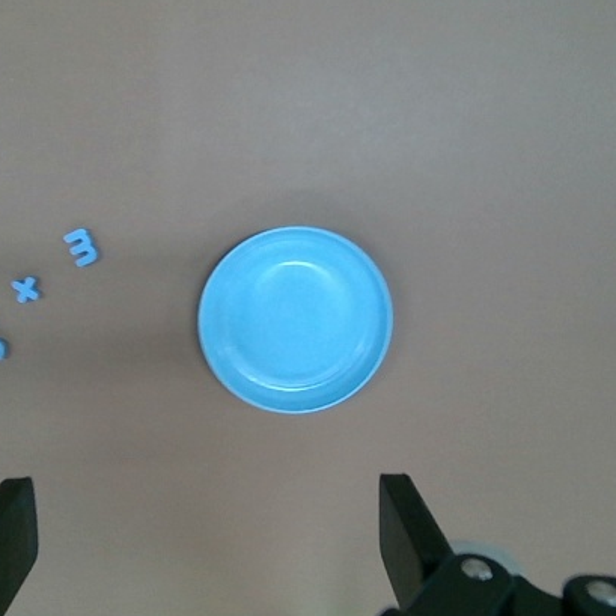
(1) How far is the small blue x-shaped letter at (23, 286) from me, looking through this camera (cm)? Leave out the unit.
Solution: 61.1
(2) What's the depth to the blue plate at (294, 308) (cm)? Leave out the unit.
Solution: 61.6
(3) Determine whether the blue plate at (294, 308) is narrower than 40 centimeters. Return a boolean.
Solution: True
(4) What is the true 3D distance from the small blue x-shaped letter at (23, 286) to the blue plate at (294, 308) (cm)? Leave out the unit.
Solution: 28.6
